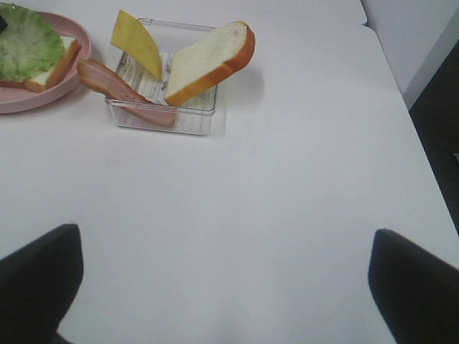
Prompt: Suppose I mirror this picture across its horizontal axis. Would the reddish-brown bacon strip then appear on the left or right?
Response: left

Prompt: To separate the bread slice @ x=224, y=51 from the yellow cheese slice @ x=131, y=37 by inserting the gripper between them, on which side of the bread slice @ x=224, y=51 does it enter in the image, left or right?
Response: left

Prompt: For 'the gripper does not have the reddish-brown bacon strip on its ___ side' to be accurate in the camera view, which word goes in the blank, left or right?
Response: right

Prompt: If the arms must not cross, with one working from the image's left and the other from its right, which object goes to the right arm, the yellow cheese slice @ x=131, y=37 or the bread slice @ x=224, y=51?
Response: the bread slice

